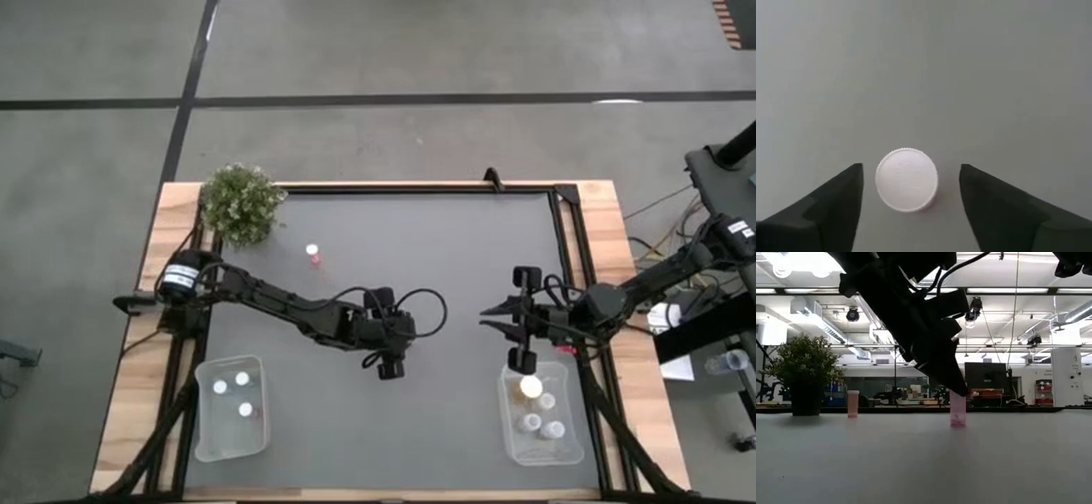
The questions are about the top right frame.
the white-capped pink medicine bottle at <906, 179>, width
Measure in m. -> about 0.026 m
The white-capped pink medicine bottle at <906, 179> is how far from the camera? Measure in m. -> about 0.097 m
